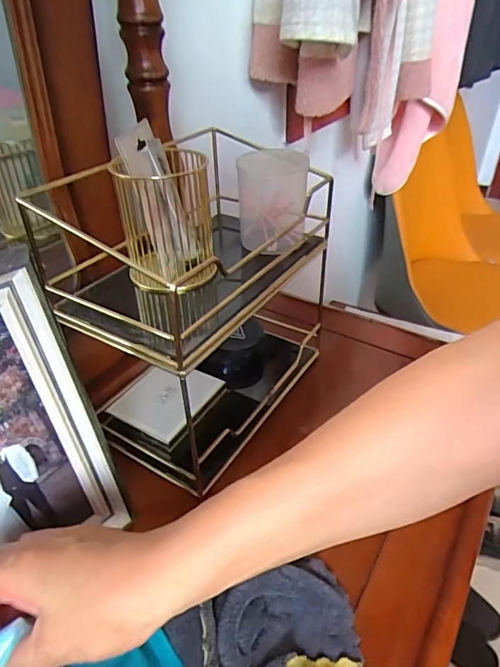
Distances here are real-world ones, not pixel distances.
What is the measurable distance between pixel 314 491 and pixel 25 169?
0.41 meters

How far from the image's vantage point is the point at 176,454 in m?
0.46

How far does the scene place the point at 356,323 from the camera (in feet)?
2.13

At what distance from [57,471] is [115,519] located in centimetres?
7.8

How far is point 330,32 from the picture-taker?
53.7 cm

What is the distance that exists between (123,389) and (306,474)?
0.30 meters

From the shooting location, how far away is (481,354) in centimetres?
25.0

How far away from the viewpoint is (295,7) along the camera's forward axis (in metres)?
0.53

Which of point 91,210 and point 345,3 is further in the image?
point 345,3

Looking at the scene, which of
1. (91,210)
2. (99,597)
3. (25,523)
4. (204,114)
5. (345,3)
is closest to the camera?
(99,597)

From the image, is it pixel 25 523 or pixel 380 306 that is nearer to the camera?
pixel 25 523

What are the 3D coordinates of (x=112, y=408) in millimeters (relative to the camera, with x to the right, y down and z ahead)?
(-145, 79, 490)

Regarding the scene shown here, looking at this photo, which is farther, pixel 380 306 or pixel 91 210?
pixel 380 306

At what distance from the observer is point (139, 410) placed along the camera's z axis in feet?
1.59

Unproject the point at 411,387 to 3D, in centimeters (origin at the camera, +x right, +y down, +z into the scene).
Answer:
(9.1, 3.0, 26.2)

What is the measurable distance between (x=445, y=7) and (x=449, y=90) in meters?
0.19

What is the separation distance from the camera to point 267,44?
0.64 meters

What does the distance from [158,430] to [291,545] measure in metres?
0.24

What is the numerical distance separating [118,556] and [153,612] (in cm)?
3.3

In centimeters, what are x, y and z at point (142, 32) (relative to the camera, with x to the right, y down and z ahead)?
(-9.8, -27.6, 42.7)

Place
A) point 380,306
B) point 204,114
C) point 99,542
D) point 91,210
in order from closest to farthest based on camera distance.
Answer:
1. point 99,542
2. point 91,210
3. point 204,114
4. point 380,306

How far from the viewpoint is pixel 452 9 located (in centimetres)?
96.9

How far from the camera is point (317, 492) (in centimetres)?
25.0
